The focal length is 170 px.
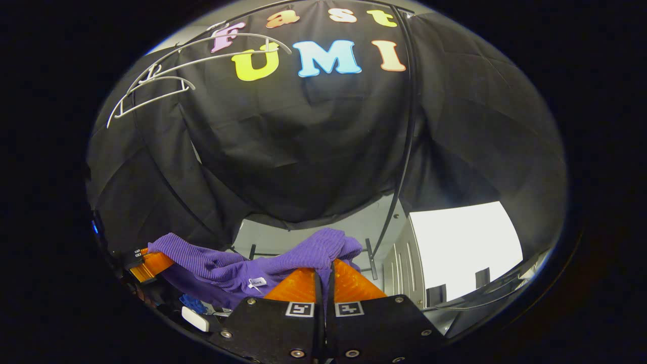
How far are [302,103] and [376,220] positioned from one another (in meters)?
0.93

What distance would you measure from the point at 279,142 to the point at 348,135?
36.8cm

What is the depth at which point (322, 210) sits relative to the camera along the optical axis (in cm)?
108.4

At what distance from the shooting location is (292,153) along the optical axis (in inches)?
33.68

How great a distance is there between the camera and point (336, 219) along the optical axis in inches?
42.58

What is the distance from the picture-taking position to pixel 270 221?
3.644 ft

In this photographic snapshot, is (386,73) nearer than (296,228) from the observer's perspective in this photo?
Yes

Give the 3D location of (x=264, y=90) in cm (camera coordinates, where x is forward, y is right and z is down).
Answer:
(66.7, -31.5, -56.2)

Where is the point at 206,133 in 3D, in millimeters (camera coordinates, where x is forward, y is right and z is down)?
(748, -721, -361)

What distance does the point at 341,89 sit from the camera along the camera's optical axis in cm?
69.0

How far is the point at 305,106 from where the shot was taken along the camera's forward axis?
28.77 inches

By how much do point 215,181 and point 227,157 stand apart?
0.23 metres

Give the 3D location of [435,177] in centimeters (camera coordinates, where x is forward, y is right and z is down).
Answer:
(84.1, 69.7, -6.1)

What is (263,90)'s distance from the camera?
66.5cm

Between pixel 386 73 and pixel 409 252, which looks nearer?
pixel 409 252

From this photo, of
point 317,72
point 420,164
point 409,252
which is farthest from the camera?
point 420,164

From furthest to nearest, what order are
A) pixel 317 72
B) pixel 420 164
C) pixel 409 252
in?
1. pixel 420 164
2. pixel 317 72
3. pixel 409 252

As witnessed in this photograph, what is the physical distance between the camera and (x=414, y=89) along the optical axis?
10.93 inches

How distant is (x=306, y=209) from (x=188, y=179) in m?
0.84

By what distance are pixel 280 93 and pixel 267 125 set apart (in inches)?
8.01

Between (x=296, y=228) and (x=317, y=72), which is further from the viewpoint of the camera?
(x=296, y=228)

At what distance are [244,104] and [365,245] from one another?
1.16 meters

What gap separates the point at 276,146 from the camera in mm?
829
